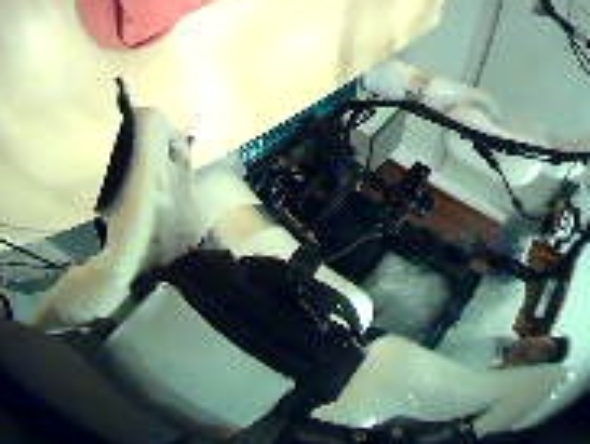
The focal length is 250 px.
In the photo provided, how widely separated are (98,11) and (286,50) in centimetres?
23.0

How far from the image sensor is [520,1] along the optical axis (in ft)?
1.68

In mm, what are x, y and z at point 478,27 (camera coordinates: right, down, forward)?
(906, -742, 735)

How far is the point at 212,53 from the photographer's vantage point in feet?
0.69

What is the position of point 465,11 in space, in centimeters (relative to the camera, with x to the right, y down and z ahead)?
(84.2, -82.0, 70.1)

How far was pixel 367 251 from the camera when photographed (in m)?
0.88

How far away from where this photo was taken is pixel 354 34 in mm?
319

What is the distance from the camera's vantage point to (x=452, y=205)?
1550 millimetres

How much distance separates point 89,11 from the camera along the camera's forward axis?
0.10 meters

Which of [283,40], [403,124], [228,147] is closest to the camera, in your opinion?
[283,40]

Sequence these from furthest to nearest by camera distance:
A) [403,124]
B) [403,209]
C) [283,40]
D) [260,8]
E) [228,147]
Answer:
[403,124]
[403,209]
[228,147]
[283,40]
[260,8]

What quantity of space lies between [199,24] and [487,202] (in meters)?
1.88

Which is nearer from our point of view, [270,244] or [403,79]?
[270,244]

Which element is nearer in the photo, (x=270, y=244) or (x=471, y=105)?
(x=270, y=244)

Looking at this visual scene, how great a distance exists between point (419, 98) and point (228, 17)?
427 millimetres

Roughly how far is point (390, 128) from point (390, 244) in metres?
0.82

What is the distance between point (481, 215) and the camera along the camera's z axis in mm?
1481

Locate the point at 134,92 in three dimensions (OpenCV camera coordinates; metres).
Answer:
(-0.160, -0.100, 0.199)

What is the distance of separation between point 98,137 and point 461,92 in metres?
0.58

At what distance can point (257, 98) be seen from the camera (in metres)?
0.30

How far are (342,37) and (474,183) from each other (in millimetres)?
1596

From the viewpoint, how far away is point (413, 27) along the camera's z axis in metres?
0.44
